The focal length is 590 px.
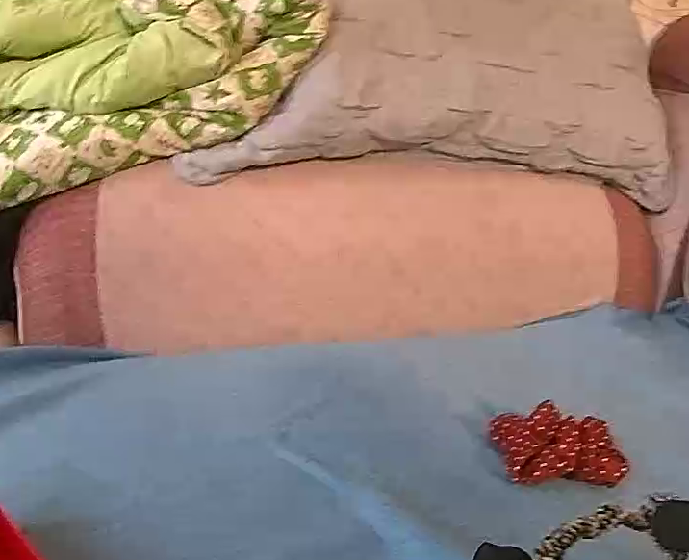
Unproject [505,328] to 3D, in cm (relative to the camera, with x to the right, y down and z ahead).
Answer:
(19.3, 5.7, 69.1)

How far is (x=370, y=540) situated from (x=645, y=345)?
0.46 metres

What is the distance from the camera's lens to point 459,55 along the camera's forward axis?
0.69 metres

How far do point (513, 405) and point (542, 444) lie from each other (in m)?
0.10

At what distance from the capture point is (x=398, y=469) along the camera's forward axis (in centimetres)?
38.2

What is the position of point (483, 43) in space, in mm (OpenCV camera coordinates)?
(156, -309, 704)

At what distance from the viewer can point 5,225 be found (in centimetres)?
56.6

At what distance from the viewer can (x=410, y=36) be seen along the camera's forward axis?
0.67 meters

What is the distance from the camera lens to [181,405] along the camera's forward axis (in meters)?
0.46

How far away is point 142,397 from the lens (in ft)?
1.53

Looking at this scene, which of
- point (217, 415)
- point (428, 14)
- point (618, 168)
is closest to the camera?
point (217, 415)

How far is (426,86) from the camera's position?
657 mm

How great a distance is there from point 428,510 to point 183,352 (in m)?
0.34

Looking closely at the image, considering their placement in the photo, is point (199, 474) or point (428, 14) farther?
point (428, 14)

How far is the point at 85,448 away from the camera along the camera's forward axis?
39.0 cm

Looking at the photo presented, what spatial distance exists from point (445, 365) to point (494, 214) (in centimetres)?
22.5

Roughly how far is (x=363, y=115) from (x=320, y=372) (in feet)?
0.91

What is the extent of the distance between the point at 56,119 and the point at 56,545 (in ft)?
1.42

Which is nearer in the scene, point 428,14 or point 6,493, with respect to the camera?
point 6,493

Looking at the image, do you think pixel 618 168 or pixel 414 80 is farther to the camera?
pixel 618 168

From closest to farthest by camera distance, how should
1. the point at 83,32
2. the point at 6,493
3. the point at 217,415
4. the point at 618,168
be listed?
1. the point at 6,493
2. the point at 217,415
3. the point at 83,32
4. the point at 618,168

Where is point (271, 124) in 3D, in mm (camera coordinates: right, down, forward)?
(-81, -165, 610)

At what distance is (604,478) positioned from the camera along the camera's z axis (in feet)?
1.17
